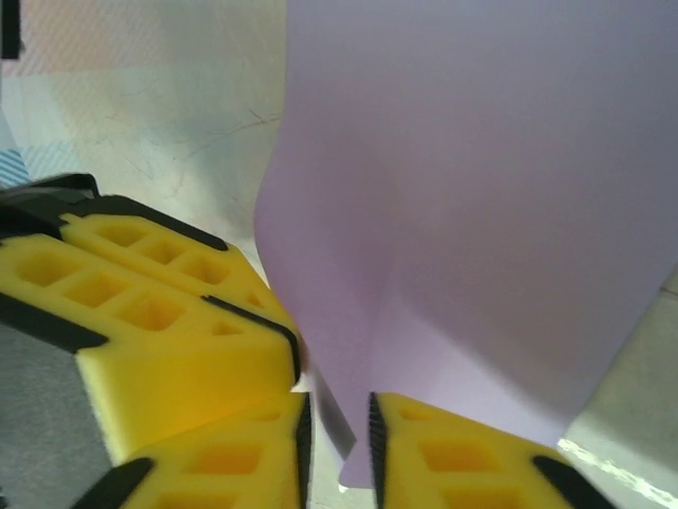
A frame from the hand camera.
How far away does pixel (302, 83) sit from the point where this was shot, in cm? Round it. Approx. 11 centimetres
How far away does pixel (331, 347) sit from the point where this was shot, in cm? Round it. Approx. 15 centimetres
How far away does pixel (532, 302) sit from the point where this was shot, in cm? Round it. Approx. 9 centimetres
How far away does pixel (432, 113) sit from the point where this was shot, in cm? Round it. Approx. 9 centimetres
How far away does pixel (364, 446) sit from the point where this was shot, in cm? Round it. Approx. 16 centimetres
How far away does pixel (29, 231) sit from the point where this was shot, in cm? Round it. Approx. 10 centimetres
